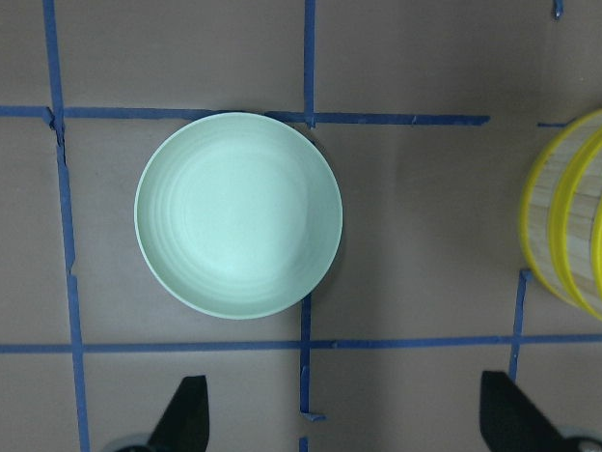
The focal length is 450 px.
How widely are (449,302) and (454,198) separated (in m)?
0.112

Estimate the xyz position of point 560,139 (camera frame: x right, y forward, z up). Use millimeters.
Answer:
(260, 440, 86)

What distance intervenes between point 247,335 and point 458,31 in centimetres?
37.2

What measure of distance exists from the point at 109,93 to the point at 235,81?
11.9 cm

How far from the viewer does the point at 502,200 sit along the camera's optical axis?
463 mm

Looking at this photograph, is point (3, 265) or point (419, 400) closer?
point (3, 265)

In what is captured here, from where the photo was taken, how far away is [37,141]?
0.425m

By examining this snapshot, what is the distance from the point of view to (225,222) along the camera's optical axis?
0.446 metres

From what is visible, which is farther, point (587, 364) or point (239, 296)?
point (587, 364)

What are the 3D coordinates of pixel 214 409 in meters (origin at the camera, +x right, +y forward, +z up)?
(-0.091, 0.474, -0.193)

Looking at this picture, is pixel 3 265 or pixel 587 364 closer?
pixel 3 265

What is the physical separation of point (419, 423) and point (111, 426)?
330 mm

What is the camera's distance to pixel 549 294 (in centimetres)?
48.0

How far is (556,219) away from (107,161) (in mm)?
426

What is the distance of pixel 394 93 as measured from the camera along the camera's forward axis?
1.442ft

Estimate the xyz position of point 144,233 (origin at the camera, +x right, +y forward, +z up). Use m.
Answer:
(-0.149, 0.427, -0.007)

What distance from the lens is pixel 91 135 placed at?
42.8 centimetres

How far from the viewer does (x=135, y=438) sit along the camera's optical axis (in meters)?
0.474

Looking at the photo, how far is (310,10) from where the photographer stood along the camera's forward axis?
423 mm

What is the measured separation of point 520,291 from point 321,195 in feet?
0.796

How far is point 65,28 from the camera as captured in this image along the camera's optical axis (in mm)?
412
